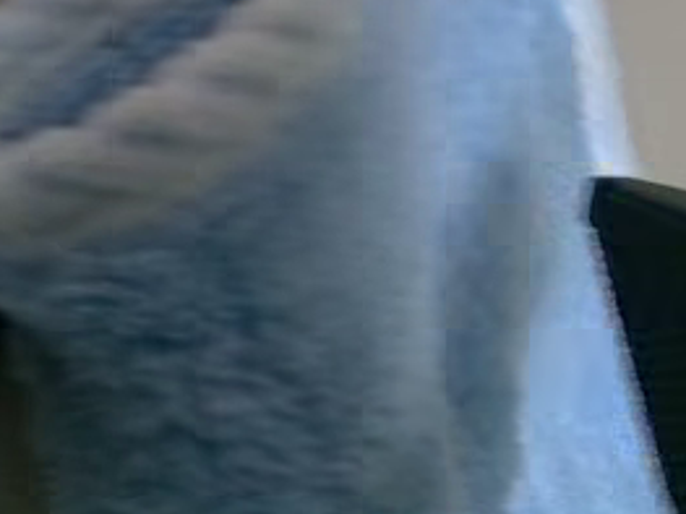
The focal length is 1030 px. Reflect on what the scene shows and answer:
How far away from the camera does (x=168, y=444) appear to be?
0.273ft

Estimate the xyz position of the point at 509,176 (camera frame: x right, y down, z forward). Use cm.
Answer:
(1.9, -0.9, 12.0)

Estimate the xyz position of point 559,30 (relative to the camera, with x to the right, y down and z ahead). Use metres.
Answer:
(0.025, -0.027, 0.122)

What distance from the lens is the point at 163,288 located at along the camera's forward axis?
0.076 m

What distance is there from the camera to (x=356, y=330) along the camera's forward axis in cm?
8.5

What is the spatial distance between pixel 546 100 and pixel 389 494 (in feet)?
0.176

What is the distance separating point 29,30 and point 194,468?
0.038m

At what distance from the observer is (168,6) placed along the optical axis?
8.2 centimetres

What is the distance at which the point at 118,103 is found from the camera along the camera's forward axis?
0.248ft

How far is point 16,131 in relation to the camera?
7.8cm

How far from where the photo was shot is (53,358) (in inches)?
3.13

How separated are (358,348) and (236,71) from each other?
2.5cm

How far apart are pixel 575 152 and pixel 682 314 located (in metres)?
0.041

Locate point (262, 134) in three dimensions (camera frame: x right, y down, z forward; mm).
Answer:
(-6, -9, 74)

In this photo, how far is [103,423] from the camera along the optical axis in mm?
83

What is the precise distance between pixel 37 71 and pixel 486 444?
61 mm

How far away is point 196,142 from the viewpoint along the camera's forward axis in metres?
0.073

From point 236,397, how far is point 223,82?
25mm
